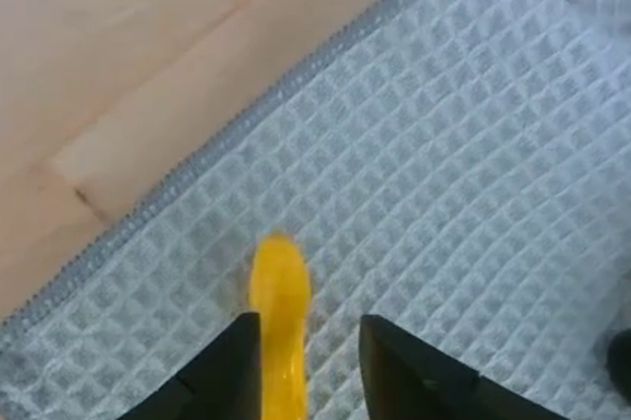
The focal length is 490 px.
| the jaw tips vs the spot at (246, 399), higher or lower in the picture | higher |
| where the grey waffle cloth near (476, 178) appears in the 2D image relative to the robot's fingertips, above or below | above |
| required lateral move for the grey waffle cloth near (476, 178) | right |
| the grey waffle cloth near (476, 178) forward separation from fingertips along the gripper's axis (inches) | 1.8 |
